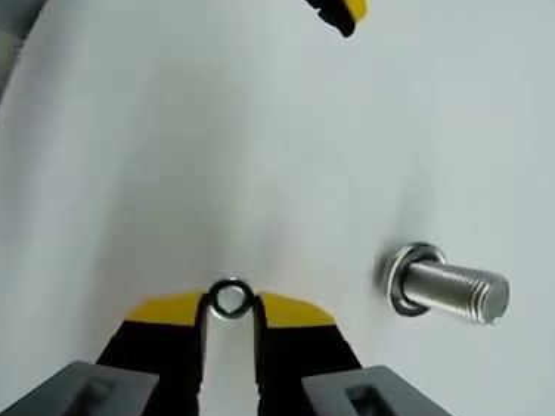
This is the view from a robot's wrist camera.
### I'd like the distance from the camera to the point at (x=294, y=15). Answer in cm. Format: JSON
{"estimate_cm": 14.6}

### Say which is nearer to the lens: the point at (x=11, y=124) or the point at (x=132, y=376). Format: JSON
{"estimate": "point at (x=132, y=376)"}

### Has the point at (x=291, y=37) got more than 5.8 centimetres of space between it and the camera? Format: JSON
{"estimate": true}

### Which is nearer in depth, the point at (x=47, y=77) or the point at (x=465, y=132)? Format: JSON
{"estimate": "point at (x=47, y=77)"}

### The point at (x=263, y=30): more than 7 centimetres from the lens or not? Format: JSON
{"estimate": true}

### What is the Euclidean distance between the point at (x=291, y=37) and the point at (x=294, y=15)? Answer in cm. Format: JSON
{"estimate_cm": 1.5}

